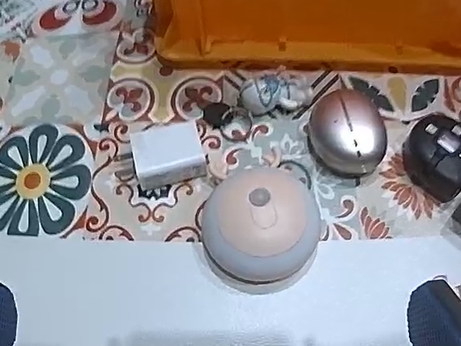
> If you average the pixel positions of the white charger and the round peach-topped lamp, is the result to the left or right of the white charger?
right
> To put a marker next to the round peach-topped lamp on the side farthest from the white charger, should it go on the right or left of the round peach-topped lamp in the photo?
right
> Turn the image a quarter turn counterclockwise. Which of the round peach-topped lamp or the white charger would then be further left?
the white charger
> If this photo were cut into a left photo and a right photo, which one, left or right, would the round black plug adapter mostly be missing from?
left
